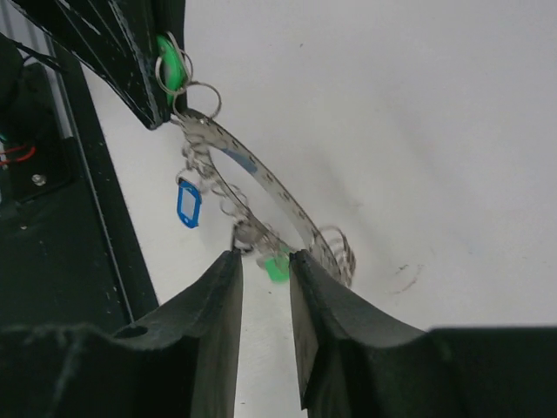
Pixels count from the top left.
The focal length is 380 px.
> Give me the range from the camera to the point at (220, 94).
Maybe 46.2 centimeters.
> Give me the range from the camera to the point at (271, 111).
Maybe 44.9 centimeters.
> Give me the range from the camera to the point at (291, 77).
Maybe 46.6 centimeters.
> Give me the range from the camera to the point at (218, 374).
Maybe 8.5 centimeters.
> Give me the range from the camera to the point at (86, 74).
Maybe 48.7 centimeters.
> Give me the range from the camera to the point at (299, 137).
Maybe 43.4 centimeters.
